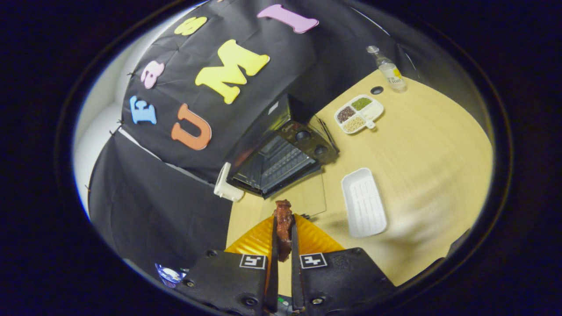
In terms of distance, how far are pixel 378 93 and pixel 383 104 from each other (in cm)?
7.9

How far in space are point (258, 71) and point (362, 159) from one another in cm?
62.5

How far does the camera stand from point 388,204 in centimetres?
21.3

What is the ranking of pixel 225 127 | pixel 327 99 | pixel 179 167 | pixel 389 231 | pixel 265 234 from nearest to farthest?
pixel 265 234 < pixel 389 231 < pixel 327 99 < pixel 225 127 < pixel 179 167

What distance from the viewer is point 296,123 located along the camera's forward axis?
11.91 inches

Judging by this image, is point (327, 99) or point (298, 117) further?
point (327, 99)

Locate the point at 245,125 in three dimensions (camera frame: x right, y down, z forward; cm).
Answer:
(-22.0, -21.8, 74.0)

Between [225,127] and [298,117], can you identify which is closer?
[298,117]

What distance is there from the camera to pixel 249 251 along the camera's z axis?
0.071m

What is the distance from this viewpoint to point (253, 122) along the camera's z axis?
729mm

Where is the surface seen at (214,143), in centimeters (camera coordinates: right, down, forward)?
(-44.7, -11.9, 80.7)

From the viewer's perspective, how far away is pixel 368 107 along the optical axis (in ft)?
1.215

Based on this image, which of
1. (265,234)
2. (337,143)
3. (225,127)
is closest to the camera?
(265,234)

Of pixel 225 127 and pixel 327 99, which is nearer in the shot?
pixel 327 99

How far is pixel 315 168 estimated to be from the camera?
411 millimetres

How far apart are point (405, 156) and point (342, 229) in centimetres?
24.0

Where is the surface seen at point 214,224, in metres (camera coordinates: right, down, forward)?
(-0.515, 0.535, 0.827)

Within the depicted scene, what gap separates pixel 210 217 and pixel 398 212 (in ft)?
3.522

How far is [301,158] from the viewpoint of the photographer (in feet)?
1.507

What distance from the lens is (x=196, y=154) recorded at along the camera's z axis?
85.3cm

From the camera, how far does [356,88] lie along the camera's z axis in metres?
0.473

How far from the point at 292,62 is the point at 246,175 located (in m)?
0.616

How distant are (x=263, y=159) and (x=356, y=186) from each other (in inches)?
17.93
